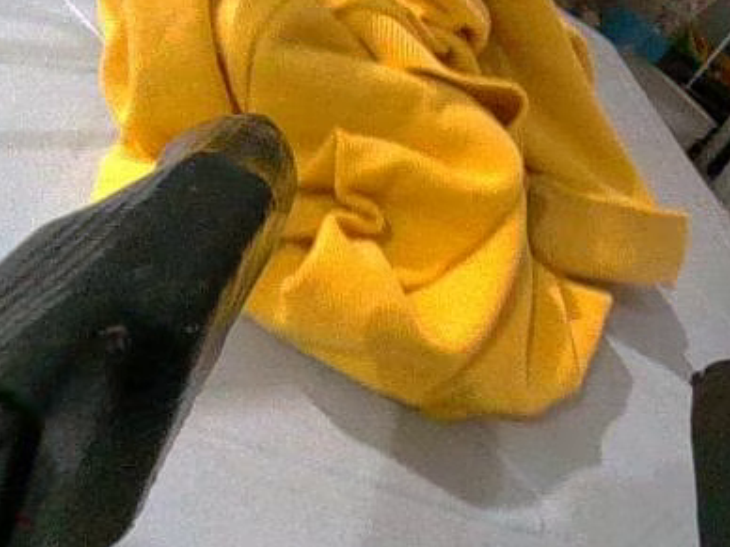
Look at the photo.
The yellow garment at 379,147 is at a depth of 180 millimetres.
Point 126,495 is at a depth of 71 millimetres.
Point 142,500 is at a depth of 75 millimetres.
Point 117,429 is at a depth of 66 millimetres.
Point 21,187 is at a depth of 213 millimetres.
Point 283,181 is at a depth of 96 millimetres.
